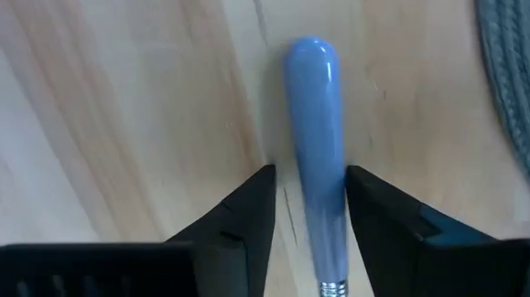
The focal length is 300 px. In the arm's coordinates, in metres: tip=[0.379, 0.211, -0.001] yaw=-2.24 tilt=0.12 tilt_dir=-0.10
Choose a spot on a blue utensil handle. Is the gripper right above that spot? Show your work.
Blue utensil handle: at (315, 142)
Spot straight below the gripper: (318, 183)
Error right in the picture ≈ -0.001 m
Error up in the picture ≈ 0.018 m
Picture right, in the arm's axes = (cos(yaw), sin(yaw)) = (cos(-2.24), sin(-2.24)) = (-0.620, -0.784)
Picture up, in the arm's axes = (-sin(yaw), cos(yaw)) = (0.784, -0.620)
Move = error right × picture right + error up × picture up = -0.001 × (-0.620, -0.784) + 0.018 × (0.784, -0.620) = (0.015, -0.010) m
Target = tip + move = (0.379, 0.211) + (0.015, -0.010) = (0.394, 0.201) m
Distance to move = √(0.015² + (-0.010)²) = 0.018 m
Lined up (within 0.02 m)? 0.018 < 0.02, so yes
